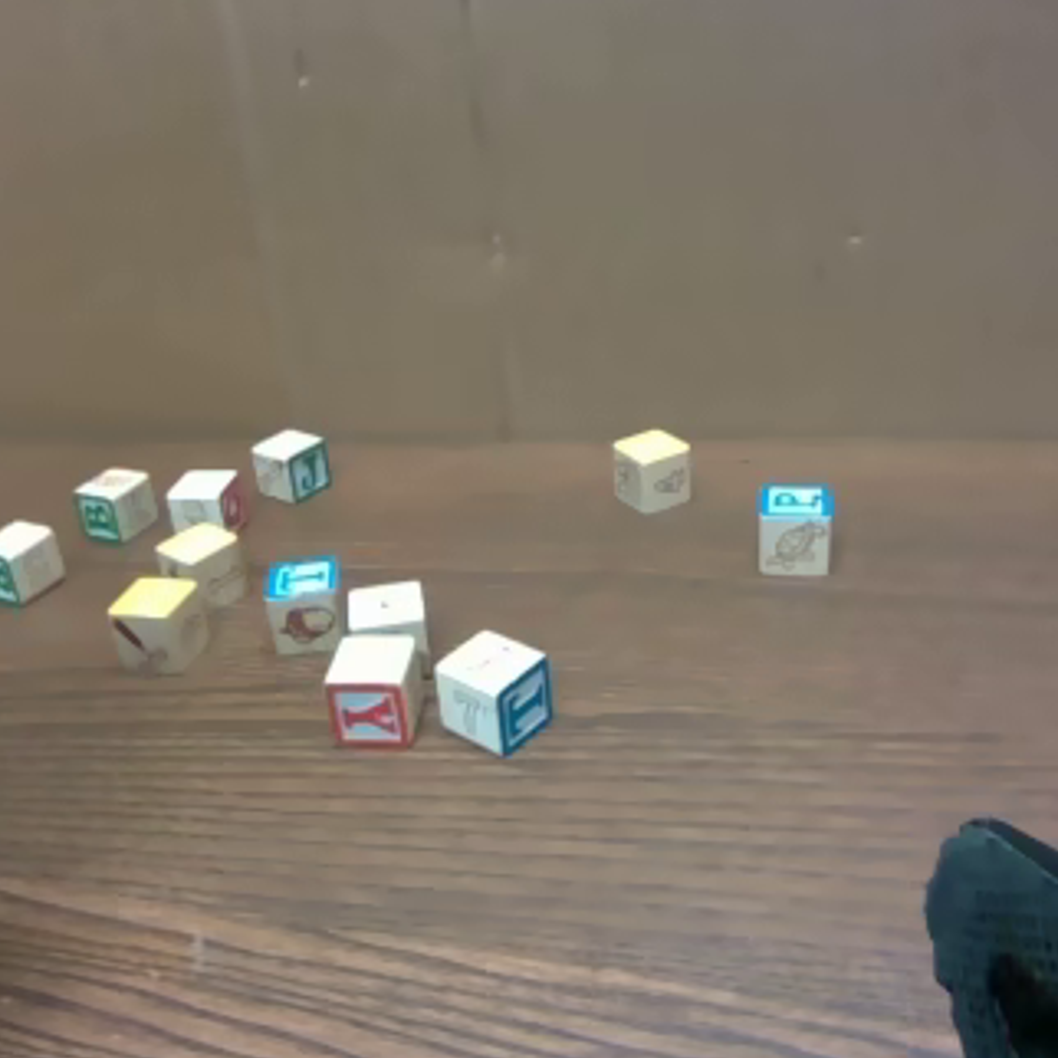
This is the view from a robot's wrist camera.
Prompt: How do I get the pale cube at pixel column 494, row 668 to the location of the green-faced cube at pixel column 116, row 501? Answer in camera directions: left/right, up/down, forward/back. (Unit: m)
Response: left: 0.192, then up: 0.057, then forward: 0.184

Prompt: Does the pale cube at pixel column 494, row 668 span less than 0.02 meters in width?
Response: no

